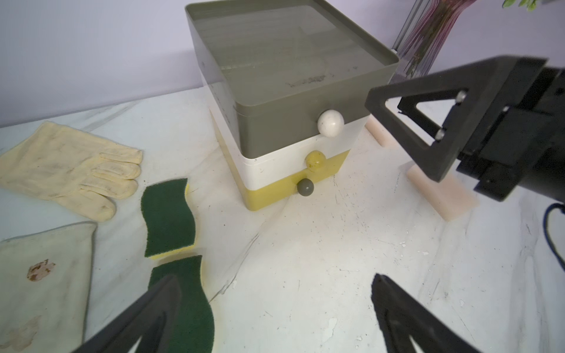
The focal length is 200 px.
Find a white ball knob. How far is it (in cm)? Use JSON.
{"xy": [330, 120], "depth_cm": 21.4}
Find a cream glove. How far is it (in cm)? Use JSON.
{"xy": [67, 167], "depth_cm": 35.8}
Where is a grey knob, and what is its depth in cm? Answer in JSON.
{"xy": [305, 185], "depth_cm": 32.9}
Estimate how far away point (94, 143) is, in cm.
38.9
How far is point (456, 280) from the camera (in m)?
0.32
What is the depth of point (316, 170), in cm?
27.7
